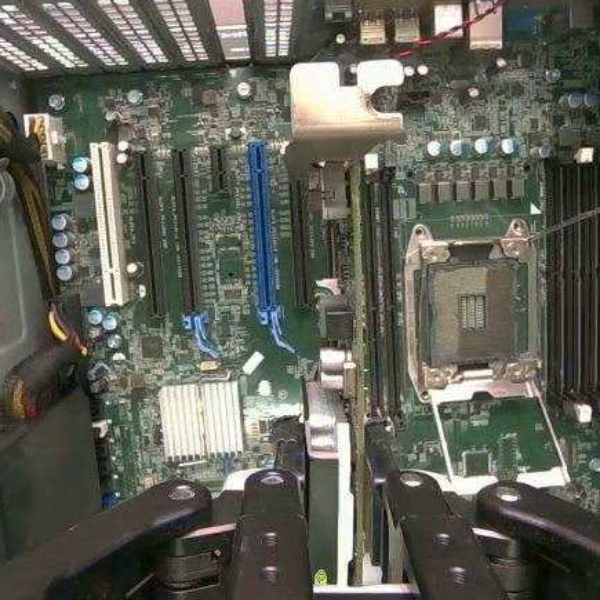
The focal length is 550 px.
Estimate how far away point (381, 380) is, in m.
0.31
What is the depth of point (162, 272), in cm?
29.9
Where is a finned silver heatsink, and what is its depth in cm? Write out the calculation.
Position in the image: (200, 421)
Endpoints: (162, 424), (241, 414)
Size in pixels = √((241 - 162)² + (424 - 414)²) = 80 px
Actual size ≈ 4.5 cm
Depth = focal length · actual size / size in pixels = 550 · 4.5 / 80 = 30.9 cm
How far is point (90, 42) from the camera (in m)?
0.24
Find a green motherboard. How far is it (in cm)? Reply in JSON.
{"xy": [218, 297], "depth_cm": 30.3}
